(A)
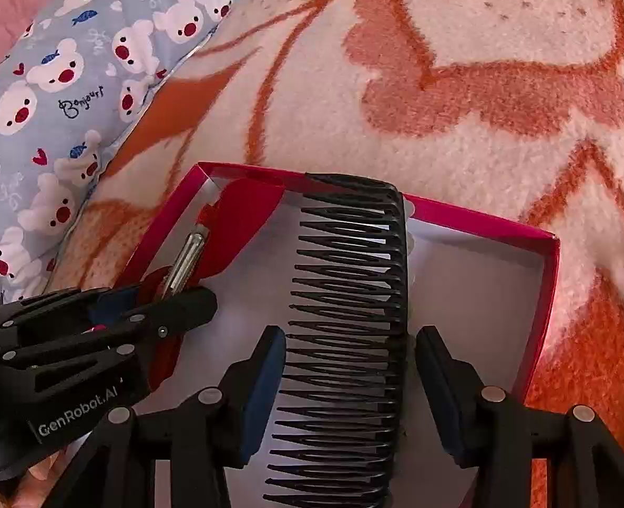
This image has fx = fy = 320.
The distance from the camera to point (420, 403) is 11.2 cm.
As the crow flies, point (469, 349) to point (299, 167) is 14.7 cm.
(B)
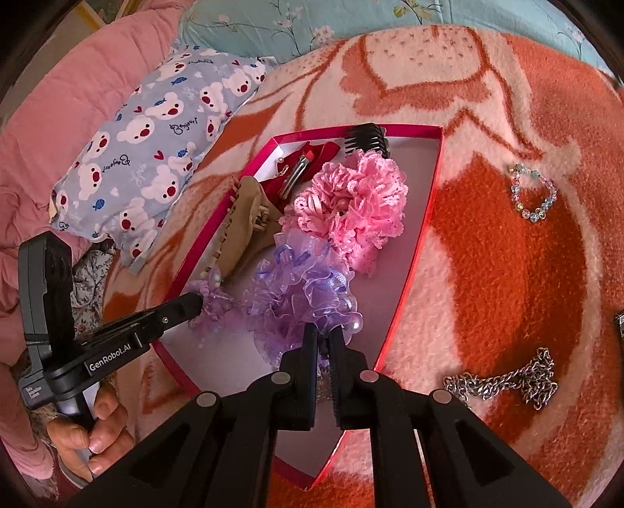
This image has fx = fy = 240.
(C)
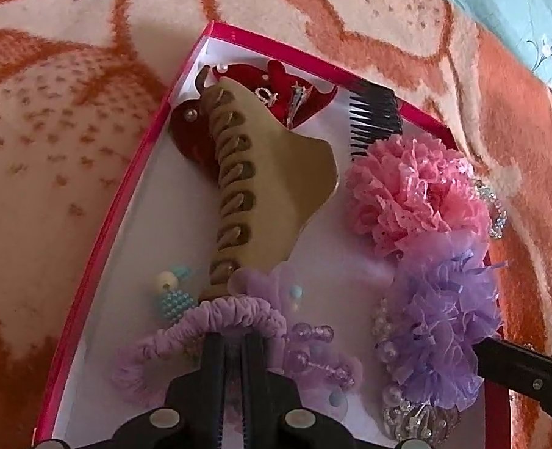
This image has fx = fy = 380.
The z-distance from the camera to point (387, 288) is 19.9 cm.
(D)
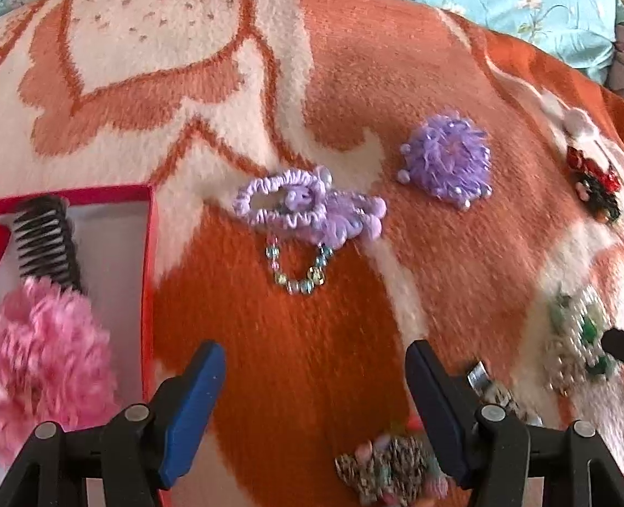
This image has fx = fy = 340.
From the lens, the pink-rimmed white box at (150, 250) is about 16.3 cm away.
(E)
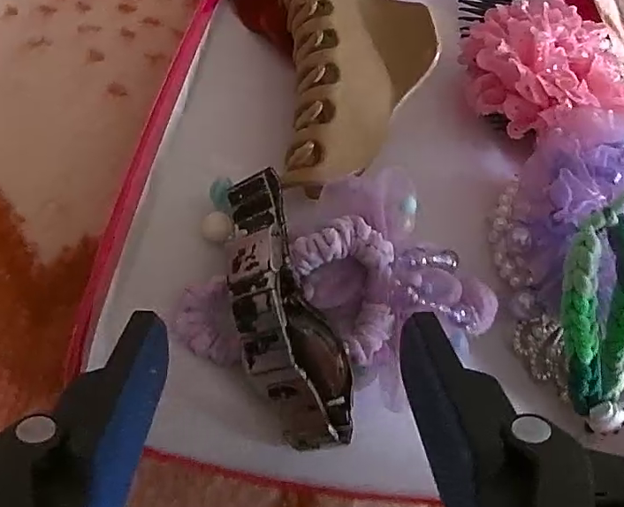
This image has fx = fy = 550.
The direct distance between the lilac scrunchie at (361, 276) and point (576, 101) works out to 11.5 cm.
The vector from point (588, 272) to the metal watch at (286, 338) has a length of 9.4 cm.
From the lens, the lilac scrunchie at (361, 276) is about 15.2 cm away.
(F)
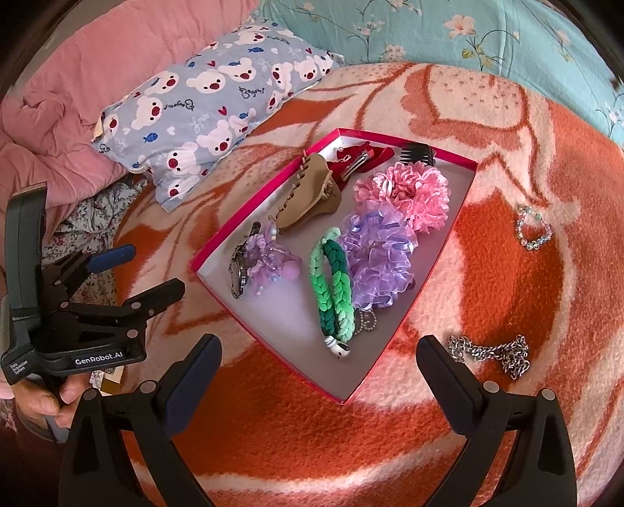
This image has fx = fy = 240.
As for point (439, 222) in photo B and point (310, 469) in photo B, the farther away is point (439, 222) in photo B.
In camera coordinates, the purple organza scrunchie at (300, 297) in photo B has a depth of 12.3 cm.
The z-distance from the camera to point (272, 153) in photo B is 28.5 cm.
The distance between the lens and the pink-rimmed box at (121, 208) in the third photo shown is 13.7 cm.
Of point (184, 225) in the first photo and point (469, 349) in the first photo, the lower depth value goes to point (469, 349) in the first photo.
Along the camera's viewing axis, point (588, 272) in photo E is 15.4 cm out.
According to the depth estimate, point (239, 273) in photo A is 17.3 cm from the camera.
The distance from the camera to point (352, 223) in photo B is 13.7 cm.
